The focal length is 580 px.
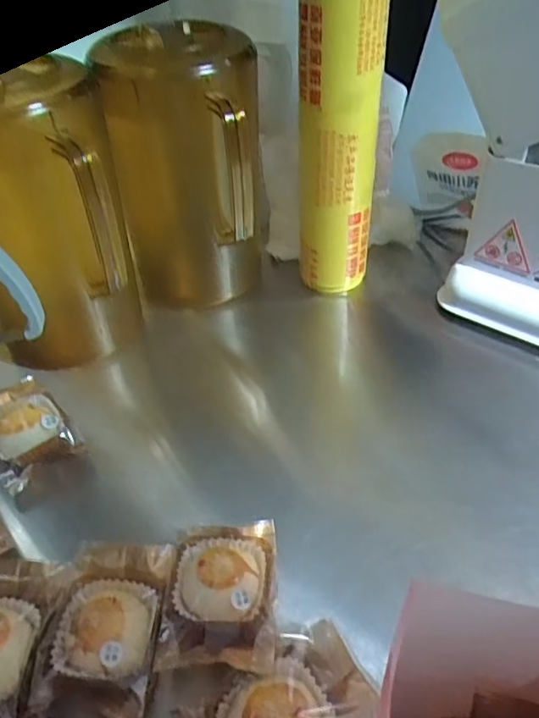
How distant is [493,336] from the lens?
0.68 m

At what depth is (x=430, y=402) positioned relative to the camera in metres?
0.86

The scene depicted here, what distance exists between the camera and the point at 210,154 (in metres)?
0.62

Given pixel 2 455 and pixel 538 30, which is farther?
pixel 538 30

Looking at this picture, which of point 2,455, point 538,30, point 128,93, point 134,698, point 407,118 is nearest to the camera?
point 134,698

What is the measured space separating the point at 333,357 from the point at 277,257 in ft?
0.55

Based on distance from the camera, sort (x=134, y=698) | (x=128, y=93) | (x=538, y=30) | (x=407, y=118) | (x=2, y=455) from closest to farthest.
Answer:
(x=134, y=698), (x=2, y=455), (x=128, y=93), (x=538, y=30), (x=407, y=118)

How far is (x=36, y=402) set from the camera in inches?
22.50

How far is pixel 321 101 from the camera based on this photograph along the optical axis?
0.60 m

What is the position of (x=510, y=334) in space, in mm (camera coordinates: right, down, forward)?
(280, -28, 667)

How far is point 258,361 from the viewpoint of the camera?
82.3 cm

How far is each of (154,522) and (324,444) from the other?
0.934 ft

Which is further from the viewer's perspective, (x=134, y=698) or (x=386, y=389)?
(x=386, y=389)

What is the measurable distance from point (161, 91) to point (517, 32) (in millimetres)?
408

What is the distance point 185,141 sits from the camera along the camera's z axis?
63.8 centimetres

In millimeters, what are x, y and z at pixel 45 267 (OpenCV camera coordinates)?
(-269, -109, 691)

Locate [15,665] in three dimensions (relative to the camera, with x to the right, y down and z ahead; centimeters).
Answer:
(-17.2, 20.8, 38.9)

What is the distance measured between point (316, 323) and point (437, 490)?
0.35 m

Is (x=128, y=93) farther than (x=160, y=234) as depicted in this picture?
No

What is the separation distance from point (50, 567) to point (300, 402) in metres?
0.48

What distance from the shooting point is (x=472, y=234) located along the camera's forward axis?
0.67 meters

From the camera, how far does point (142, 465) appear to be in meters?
0.86

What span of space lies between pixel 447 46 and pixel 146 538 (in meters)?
0.76
